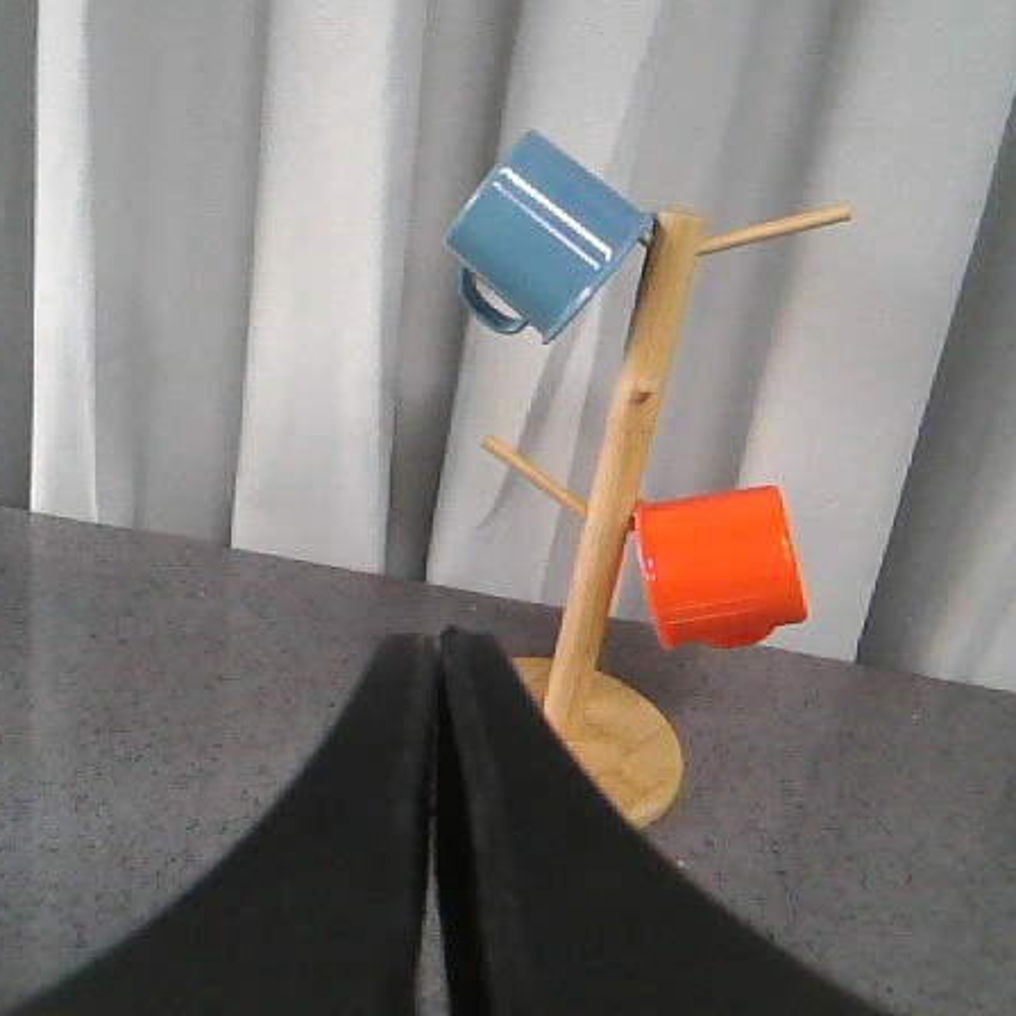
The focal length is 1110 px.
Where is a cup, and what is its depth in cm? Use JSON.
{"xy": [543, 232], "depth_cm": 47.1}
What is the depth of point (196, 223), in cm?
69.0
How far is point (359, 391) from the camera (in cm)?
69.0
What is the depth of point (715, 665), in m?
0.689
